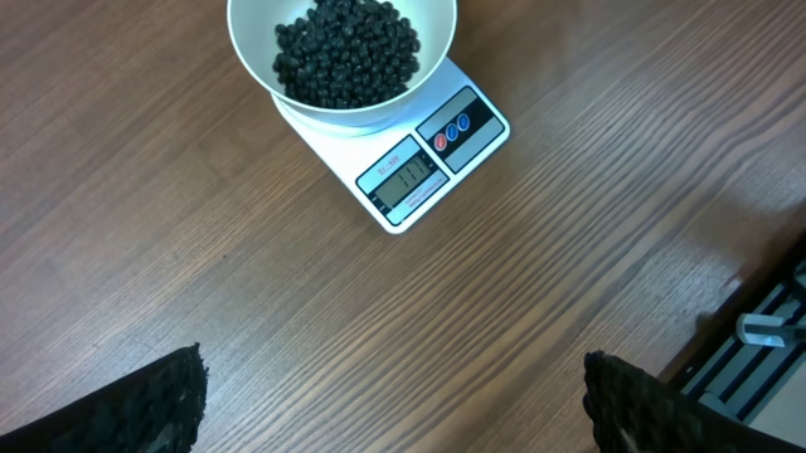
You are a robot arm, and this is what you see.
### For the fingers to point straight at the white bowl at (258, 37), how much horizontal and vertical travel is needed?
11.8 cm to the left and 6.6 cm up

### Find the depth of the white bowl.
32.7 cm

### How far does the white scale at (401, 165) sit from the gripper fingertips?
28.3 cm

